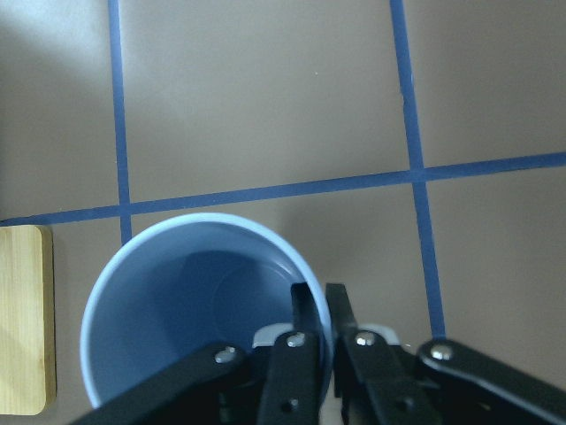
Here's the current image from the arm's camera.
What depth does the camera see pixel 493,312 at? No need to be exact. Maybe 29 centimetres.
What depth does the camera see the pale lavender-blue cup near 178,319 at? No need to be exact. Maybe 21 centimetres.
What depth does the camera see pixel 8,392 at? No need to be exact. Maybe 34 centimetres.
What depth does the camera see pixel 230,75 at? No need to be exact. Maybe 33 centimetres.
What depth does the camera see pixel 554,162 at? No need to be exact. Maybe 29 centimetres.
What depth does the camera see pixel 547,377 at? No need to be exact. Maybe 28 centimetres.
